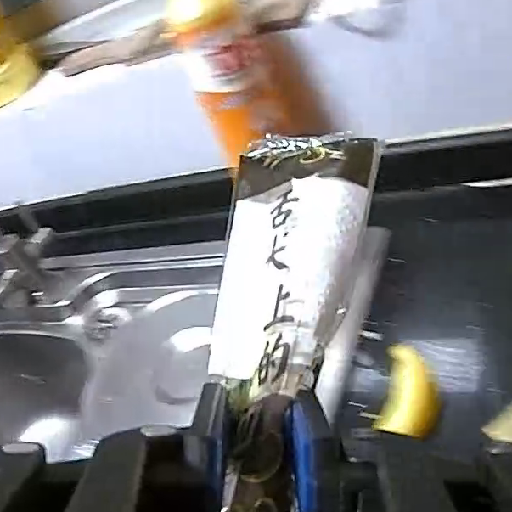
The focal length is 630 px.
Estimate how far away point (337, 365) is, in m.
0.404
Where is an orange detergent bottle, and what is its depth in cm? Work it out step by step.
Position in the image: (227, 63)
Opposite edges: (187, 68), (256, 33)
Size in pixels = √((256 − 187)² + (68 − 33)²) = 77 px
True size ≈ 5.6 cm
Distance from the camera = focal length × true size / size in pixels = 630 × 5.6 / 77 = 45.8 cm
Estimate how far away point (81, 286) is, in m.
0.623
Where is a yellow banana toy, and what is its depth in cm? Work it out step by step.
Position in the image: (412, 407)
Opposite edges: (389, 387), (440, 396)
Size in pixels = √((440 − 389)² + (396 − 387)²) = 52 px
True size ≈ 3.0 cm
Distance from the camera = focal length × true size / size in pixels = 630 × 3.0 / 52 = 36.3 cm
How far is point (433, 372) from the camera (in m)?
0.375
